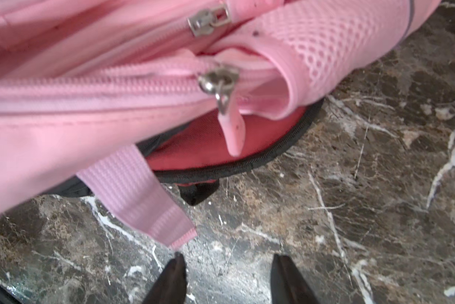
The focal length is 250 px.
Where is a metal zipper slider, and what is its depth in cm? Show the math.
Position in the image: (211, 17)
Edges: (190, 29), (228, 10)
Size in pixels = √((228 − 190)² + (29 − 10)²) = 42 px
True size ≈ 2.1 cm
Distance from the camera = focal length × true size / size in pixels = 250 × 2.1 / 42 = 12.5 cm
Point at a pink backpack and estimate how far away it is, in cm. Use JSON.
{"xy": [72, 33], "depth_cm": 10.7}
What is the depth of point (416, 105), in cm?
23.8
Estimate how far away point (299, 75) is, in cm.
9.2
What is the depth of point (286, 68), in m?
0.090
